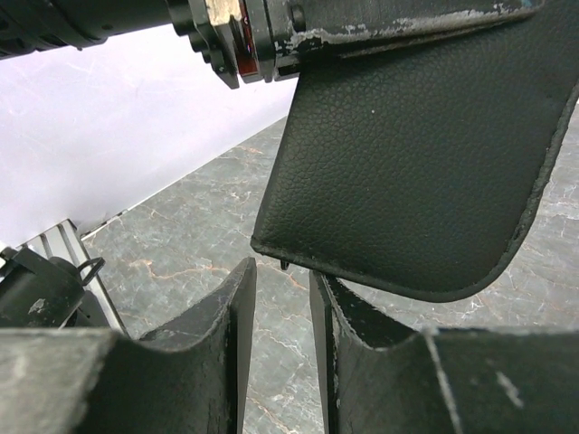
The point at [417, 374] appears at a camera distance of 1.6 inches.
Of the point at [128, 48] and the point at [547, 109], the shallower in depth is the point at [547, 109].
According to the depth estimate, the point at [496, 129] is 4.5 inches from the camera.
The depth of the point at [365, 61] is 4.3 inches.
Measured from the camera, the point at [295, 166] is 4.5 inches away.
